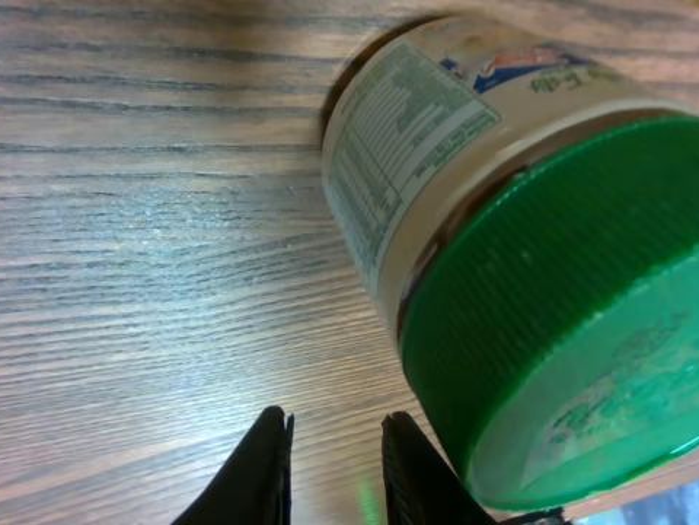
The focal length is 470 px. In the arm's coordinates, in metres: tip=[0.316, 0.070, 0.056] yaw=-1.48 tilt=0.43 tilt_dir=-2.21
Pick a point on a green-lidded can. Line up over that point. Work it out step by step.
Green-lidded can: at (583, 234)
Spot straight below the gripper: (285, 249)
Error right in the picture ≈ 0.027 m
Error up in the picture ≈ 0.052 m
Picture right, in the arm's axes = (cos(yaw), sin(yaw)) = (cos(-1.48), sin(-1.48)) = (0.091, -0.996)
Picture up, in the arm's axes = (-sin(yaw), cos(yaw)) = (0.996, 0.091)
Move = error right × picture right + error up × picture up = 0.027 × (0.091, -0.996) + 0.052 × (0.996, 0.091) = (0.054, -0.022) m
Target = tip + move = (0.316, 0.070) + (0.054, -0.022) = (0.370, 0.048) m
Length of the move = √(0.054² + (-0.022)²) = 0.058 m
Lined up to begin with (within 0.02 m)? 0.058 ≥ 0.02, so no
